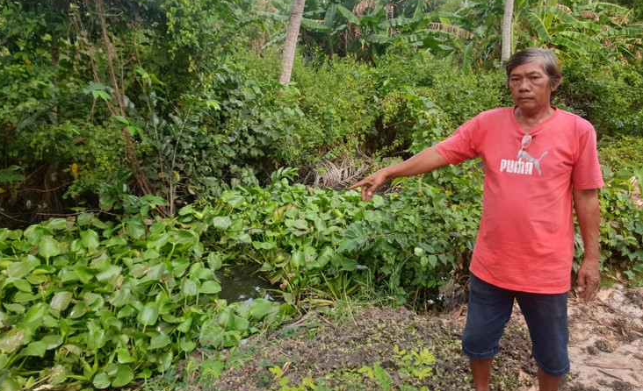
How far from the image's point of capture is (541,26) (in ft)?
33.1

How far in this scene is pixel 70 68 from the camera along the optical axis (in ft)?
13.4

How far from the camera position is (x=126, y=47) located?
14.1 ft

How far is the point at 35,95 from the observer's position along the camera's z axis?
3691mm

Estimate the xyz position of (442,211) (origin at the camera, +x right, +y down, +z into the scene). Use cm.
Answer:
(84, 11, 344)

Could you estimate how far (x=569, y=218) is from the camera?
77.5 inches

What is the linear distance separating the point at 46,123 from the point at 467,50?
9.23m

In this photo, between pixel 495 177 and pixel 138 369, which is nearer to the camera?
pixel 495 177

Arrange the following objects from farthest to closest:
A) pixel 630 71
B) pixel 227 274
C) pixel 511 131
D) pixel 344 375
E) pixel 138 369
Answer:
1. pixel 630 71
2. pixel 227 274
3. pixel 138 369
4. pixel 344 375
5. pixel 511 131

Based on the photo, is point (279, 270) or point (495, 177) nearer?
point (495, 177)

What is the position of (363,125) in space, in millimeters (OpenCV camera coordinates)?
(557, -930, 6664)

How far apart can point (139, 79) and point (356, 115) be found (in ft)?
10.2

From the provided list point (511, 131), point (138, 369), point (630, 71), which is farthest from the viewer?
point (630, 71)

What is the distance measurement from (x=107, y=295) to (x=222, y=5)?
260 cm

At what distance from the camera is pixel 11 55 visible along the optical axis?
3739 mm

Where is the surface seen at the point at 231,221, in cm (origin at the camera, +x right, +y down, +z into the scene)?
(-79, 23, 441)

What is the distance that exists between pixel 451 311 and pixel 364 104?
4.13 m

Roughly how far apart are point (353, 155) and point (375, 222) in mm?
3166

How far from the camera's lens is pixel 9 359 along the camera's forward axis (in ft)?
9.12

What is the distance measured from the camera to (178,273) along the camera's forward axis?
3512 millimetres

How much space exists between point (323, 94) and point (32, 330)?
15.0ft

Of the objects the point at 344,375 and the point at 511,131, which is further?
the point at 344,375

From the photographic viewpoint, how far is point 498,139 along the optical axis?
201cm
